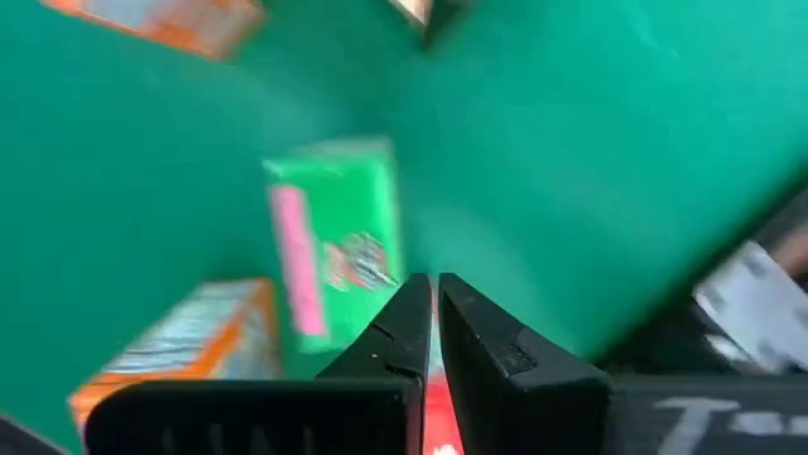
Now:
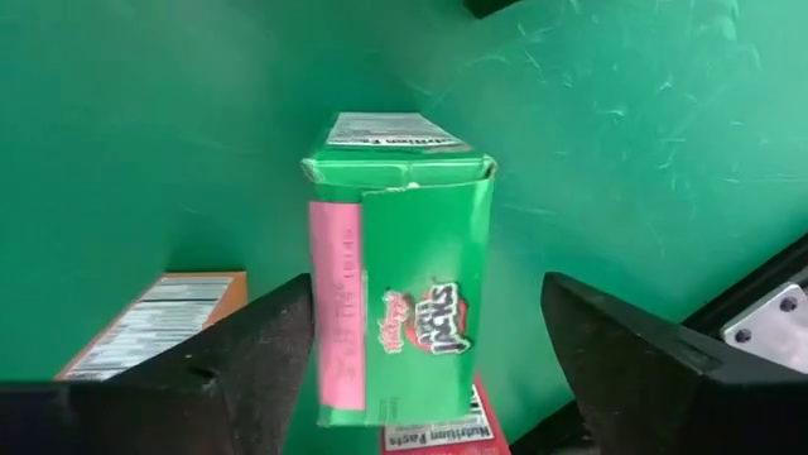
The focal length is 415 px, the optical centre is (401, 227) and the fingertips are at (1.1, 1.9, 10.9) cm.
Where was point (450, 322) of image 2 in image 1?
[373, 264]
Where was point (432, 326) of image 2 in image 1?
[362, 268]
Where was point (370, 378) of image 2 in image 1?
[325, 309]
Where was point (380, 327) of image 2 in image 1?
[329, 272]
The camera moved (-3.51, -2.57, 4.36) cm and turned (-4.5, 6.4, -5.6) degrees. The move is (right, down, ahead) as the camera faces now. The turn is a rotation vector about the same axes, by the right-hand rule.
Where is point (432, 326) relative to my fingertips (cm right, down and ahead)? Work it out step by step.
Match in image 1: (362, 268)
Lens distortion: small
With the camera's turn undone = (362, 268) rotated by (4.5, -6.4, 5.6) degrees = (313, 229)
Parallax in x = 313 - 432 = -119 px
Pixels from centre = 313 - 401 = -88 px
Depth = (focal length × move right - pixels from centre × move ahead) / parallax = (415 × (-3.51) - (-88) × 4.36) / (-119) = (-1456.65 - (-383.68)) / (-119) = -1072.97 / (-119) = 9.0 cm
Right of the camera = (x - centre x) × depth / focal length = (432 - 401) × 9.0 / 415 = 0.7 cm
Down from the camera = (y - centre y) × depth / focal length = (326 - 227) × 9.0 / 415 = 2.1 cm
From the fingertips = (right, down, depth) - fingertips = (0.7, 2.1, 9.0) - (1.1, 1.9, 10.9) = (-0.4, 0.2, -1.9) cm
Would closing now pinch that exact spot? yes
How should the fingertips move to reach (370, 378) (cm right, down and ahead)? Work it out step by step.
Match in image 1: (325, 309)
Lens distortion: small
With the camera's turn undone = (325, 309) rotated by (4.5, -6.4, 5.6) degrees = (271, 267)
Parallax in y = 267 - 378 = -111 px
Pixels from centre = 267 - 227 = 40 px
Depth = (focal length × move down - pixels from centre × move ahead) / parallax = (415 × (-2.57) - 40 × 4.36) / (-111) = (-1066.55 - 174.4) / (-111) = -1240.95 / (-111) = 11.2 cm
Right of the camera = (x - centre x) × depth / focal length = (370 - 401) × 11.2 / 415 = -0.8 cm
Down from the camera = (y - centre y) × depth / focal length = (378 - 227) × 11.2 / 415 = 4.1 cm
From the fingertips = (right, down, depth) - fingertips = (-0.8, 4.1, 11.2) - (1.1, 1.9, 10.9) = (-1.9, 2.2, 0.3) cm
Would closing now pinch that exact spot? no
